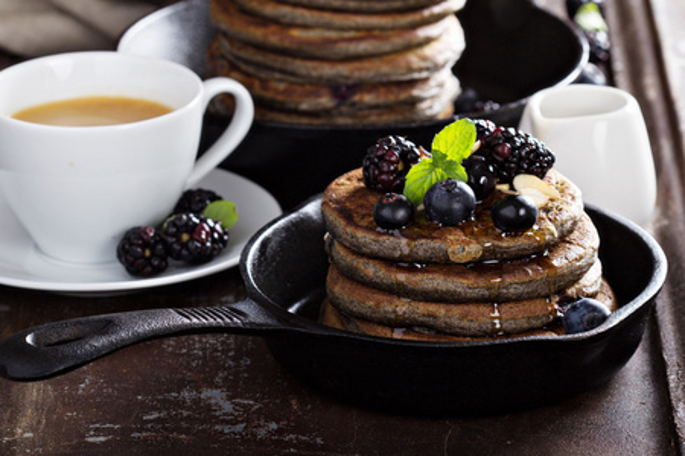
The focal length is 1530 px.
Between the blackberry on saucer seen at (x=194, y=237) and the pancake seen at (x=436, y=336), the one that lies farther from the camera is the blackberry on saucer.
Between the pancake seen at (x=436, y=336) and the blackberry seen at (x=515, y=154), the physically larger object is the pancake.
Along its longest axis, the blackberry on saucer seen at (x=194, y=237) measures 27 mm.
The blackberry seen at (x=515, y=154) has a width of 18 mm.
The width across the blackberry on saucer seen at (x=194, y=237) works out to 19 mm.
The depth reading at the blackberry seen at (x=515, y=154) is 534 mm.
